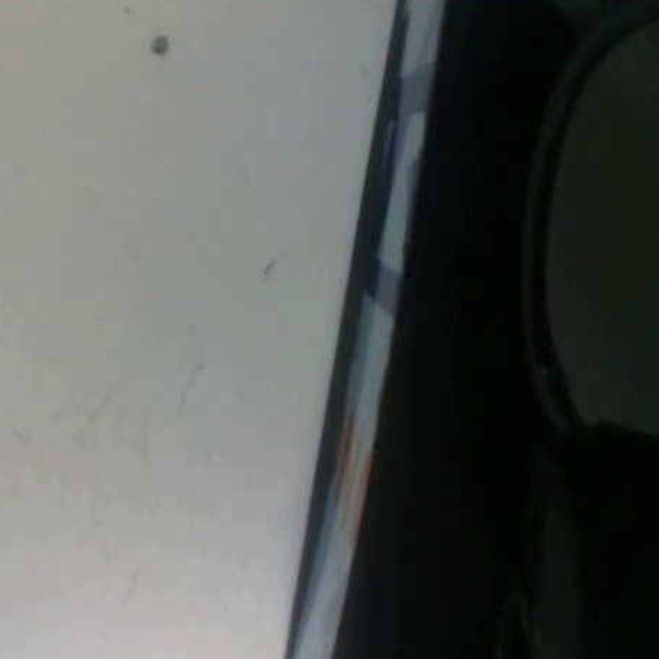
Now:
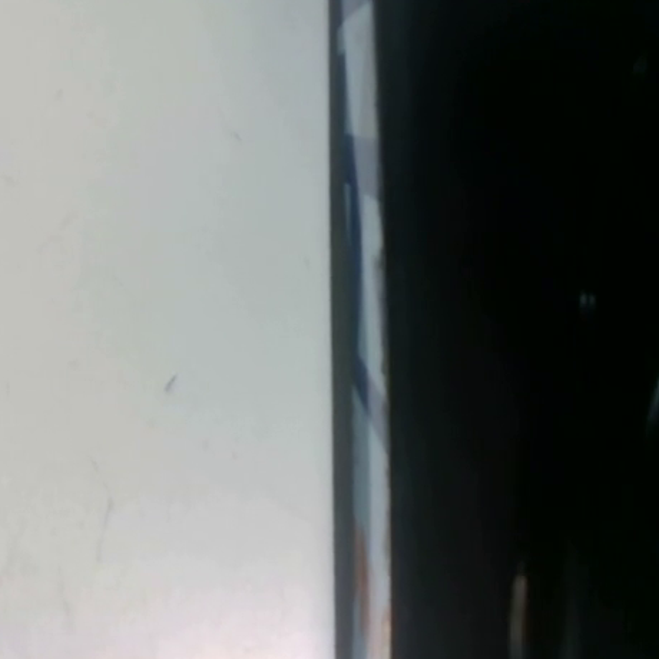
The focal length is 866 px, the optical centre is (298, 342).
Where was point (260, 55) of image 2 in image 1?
[398, 11]
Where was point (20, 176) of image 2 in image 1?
[187, 73]
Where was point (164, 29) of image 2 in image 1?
out of view
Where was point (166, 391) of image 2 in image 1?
[266, 277]
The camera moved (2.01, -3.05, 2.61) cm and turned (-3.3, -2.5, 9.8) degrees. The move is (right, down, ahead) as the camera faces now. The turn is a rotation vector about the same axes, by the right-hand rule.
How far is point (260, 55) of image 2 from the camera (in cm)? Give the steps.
Same point in image 1: (398, 11)
Lens distortion: small
With the camera's turn undone = (398, 11) rotated by (3.3, 2.5, -9.8) degrees = (375, -65)
Parallax in y = -65 - 55 = -120 px
Pixels from centre = -65 - 342 = -407 px
Depth = (focal length * move down - pixels from centre * move ahead) / parallax = (866 * (-3.05) - (-407) * 2.61) / (-120) = (-2641.3 - (-1062.27)) / (-120) = -1579.03 / (-120) = 13.2 cm
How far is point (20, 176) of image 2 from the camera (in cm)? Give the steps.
Same point in image 1: (187, 73)
Lens distortion: small
With the camera's turn undone = (187, 73) rotated by (3.3, 2.5, -9.8) degrees = (174, 39)
Parallax in x = 174 - 20 = 154 px
Pixels from centre = 174 - 298 = -124 px
Depth = (focal length * move right - pixels from centre * move ahead) / parallax = (866 * 2.01 - (-124) * 2.61) / 154 = (1740.66 - (-323.64)) / 154 = 2064.3 / 154 = 13.4 cm
